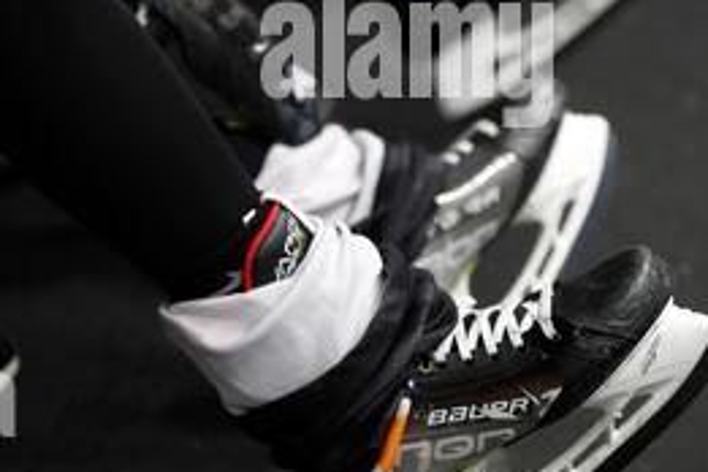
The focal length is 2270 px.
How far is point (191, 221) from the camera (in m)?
1.561
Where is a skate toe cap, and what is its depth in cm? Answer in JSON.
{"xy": [619, 294], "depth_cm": 167.8}
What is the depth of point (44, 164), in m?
1.537
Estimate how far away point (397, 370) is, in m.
1.626
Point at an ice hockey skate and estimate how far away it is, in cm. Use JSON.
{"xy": [533, 416], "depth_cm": 168.6}
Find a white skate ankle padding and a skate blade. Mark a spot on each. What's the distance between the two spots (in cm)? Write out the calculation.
White skate ankle padding: pixel (283, 321), depth ~ 157.8 cm
Skate blade: pixel (557, 462), depth ~ 170.9 cm
Gap in the image plane ~ 23.3 cm
Depth gap = 170.9 - 157.8 = 13.1 cm
Straight-line distance = sqrt(gap in the image plane**2 + depth gap**2) = sqrt(23.3**2 + 13.1**2) = 26.7 cm
